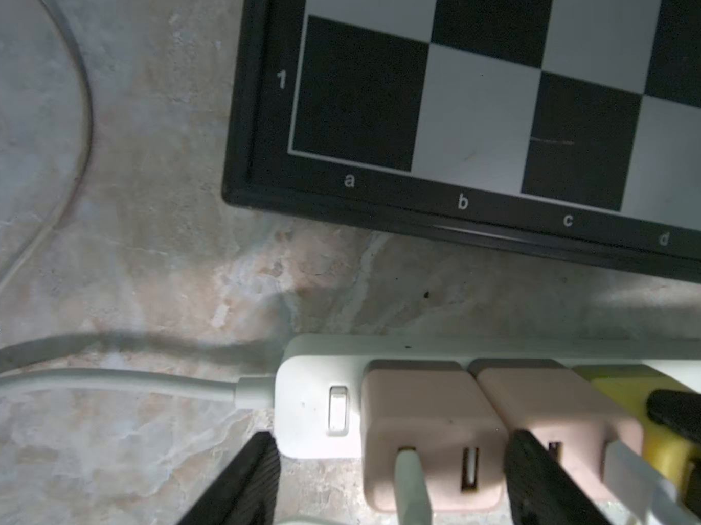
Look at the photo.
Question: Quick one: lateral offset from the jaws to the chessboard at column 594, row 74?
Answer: 7.3 cm to the right

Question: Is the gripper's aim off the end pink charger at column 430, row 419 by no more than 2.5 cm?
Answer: yes

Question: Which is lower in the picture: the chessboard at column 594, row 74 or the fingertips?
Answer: the fingertips

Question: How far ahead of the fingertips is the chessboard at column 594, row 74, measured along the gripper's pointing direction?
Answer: around 7.3 cm

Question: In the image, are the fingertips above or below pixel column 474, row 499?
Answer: above

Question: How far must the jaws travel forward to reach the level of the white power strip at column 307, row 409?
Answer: around 2.8 cm

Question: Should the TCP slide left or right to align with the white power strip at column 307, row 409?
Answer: left

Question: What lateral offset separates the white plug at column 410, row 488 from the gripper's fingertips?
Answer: 0.5 cm to the right

